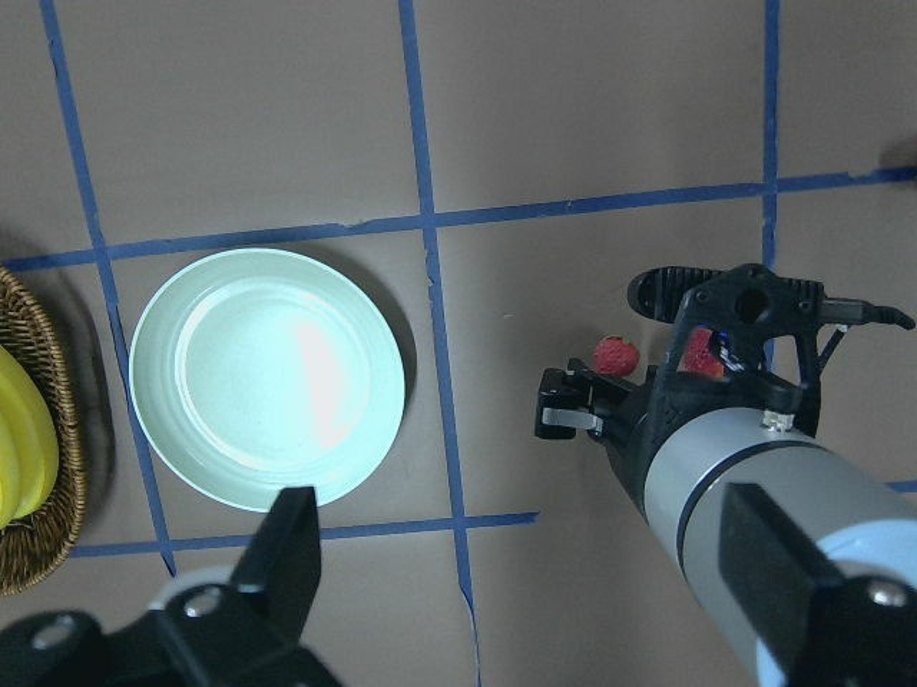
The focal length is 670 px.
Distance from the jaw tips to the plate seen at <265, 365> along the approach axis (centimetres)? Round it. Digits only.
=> 33
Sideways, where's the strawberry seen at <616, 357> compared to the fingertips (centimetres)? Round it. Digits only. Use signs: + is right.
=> +9
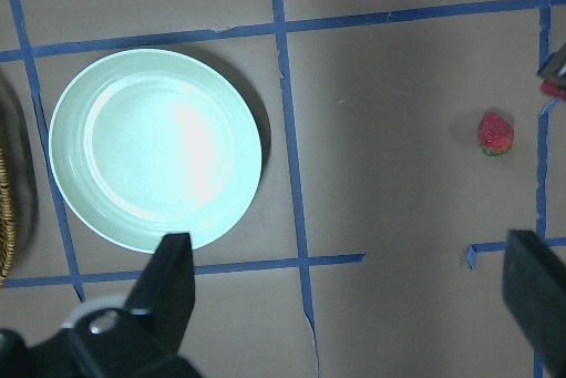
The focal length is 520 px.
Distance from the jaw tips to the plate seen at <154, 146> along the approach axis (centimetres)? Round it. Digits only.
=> 33
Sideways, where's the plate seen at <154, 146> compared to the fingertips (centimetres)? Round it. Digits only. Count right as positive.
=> -17
